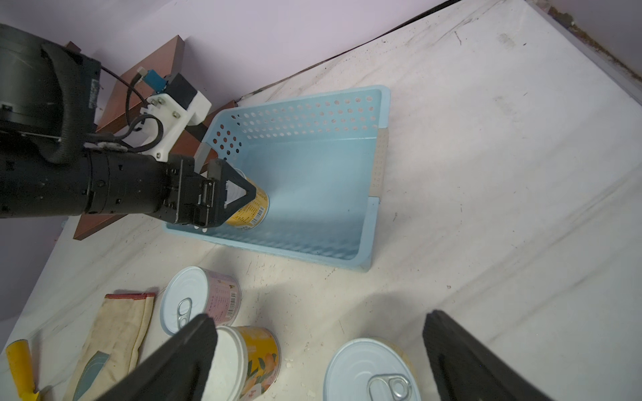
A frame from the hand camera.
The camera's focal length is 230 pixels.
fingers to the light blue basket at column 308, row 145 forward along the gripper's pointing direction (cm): 33.1
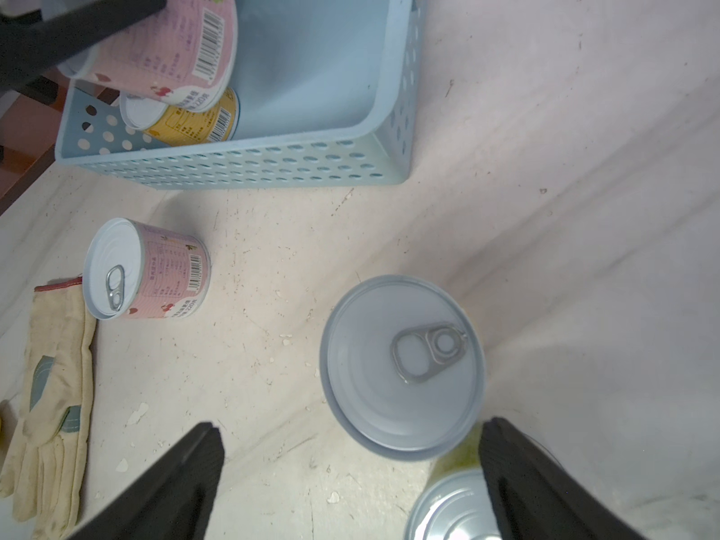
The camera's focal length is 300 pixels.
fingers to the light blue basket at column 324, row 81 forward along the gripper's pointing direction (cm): 22.6
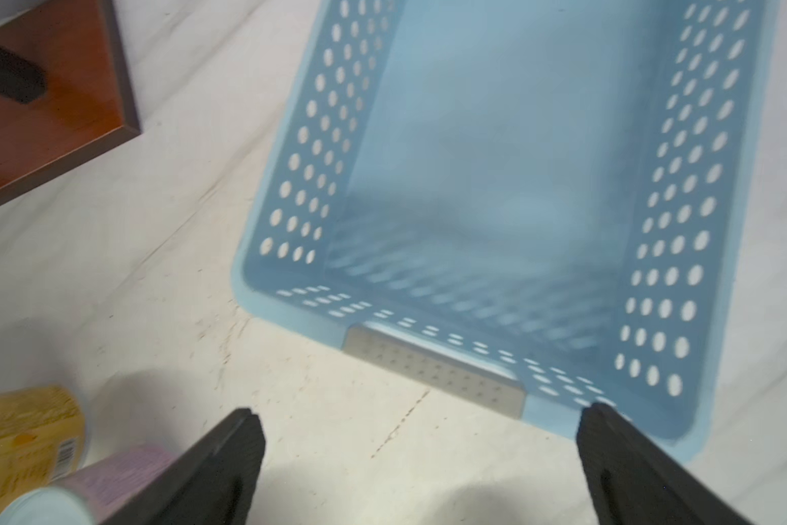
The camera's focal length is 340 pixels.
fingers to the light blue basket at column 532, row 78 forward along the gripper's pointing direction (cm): 20.7
